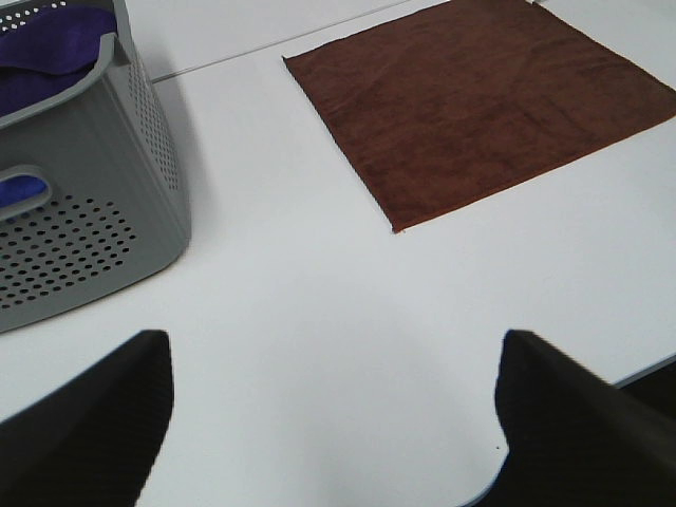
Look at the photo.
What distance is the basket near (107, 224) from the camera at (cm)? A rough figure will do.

Approximately 40 cm

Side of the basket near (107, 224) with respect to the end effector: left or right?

Left

